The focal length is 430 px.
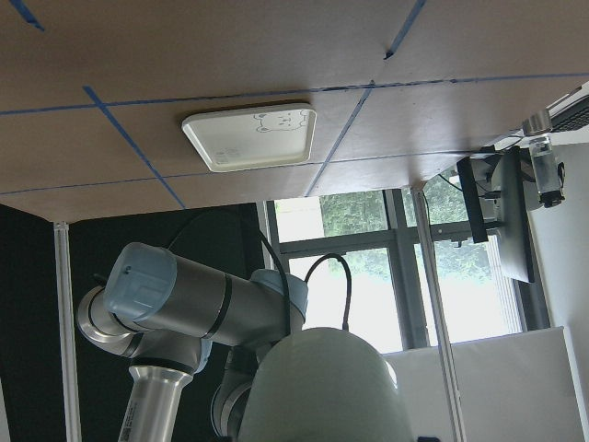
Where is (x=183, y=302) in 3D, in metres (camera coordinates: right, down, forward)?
(-0.111, 0.079, 0.426)

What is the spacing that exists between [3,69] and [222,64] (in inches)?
9.83

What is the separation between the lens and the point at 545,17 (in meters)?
0.52

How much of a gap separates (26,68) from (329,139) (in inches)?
21.45

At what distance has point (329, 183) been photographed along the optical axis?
51.25 inches

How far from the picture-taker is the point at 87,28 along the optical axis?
43.5 centimetres

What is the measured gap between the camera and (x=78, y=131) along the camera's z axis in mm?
684

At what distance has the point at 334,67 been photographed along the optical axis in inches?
22.92

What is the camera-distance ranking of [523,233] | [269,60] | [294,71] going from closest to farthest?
[269,60] → [294,71] → [523,233]

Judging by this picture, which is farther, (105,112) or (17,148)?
(17,148)

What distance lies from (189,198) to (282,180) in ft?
0.95

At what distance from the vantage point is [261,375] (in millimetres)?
167

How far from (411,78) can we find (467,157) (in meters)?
0.59

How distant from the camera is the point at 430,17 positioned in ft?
1.61

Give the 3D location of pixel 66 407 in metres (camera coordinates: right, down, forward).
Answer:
(-0.682, 0.550, 1.275)

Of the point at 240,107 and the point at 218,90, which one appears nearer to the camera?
the point at 218,90

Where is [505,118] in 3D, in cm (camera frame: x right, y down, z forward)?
(43.9, -21.9, 89.1)

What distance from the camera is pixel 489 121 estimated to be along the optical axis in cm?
88.9

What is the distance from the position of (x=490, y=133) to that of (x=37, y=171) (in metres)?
0.98

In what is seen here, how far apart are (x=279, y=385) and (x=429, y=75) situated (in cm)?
60.7

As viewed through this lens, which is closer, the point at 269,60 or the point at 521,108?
the point at 269,60

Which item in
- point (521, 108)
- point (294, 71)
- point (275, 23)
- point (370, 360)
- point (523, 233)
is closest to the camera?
point (370, 360)

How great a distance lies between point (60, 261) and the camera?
1300 mm
